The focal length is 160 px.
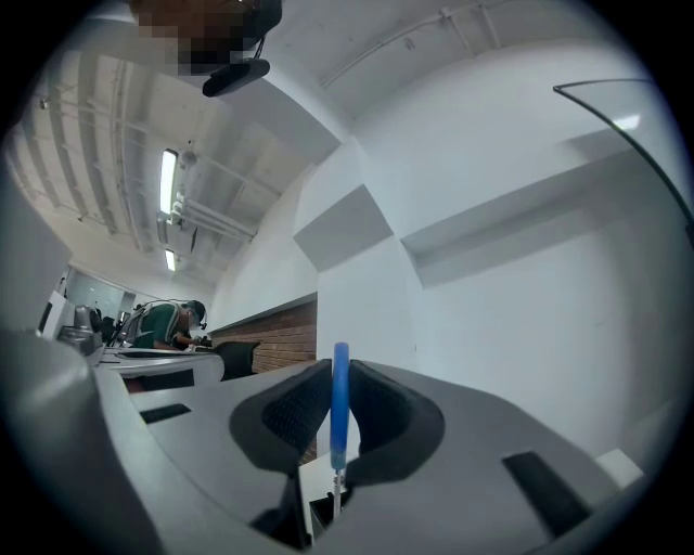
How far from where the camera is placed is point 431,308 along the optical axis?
548 millimetres

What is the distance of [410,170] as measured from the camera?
1.968 ft

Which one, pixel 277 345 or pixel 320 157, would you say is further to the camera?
pixel 277 345

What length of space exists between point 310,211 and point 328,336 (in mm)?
528

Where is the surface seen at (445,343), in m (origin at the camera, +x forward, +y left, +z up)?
(0.476, -0.335, -0.216)

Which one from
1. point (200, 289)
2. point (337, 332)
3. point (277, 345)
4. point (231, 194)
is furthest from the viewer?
point (200, 289)

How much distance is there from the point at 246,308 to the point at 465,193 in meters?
1.941

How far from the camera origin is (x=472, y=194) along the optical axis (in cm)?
40.2

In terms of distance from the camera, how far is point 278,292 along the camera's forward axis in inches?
45.29

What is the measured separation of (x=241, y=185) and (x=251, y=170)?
0.336 m

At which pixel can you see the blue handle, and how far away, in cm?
(339, 404), 8.8 cm

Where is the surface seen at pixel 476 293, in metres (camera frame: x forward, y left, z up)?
(0.454, -0.435, -0.048)

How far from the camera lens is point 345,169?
613mm

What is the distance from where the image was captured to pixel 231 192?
2.045m

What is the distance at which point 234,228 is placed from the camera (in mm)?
2243

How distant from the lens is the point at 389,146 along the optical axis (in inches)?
29.46

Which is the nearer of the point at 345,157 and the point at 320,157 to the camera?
the point at 345,157

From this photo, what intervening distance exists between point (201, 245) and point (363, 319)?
13.773 feet
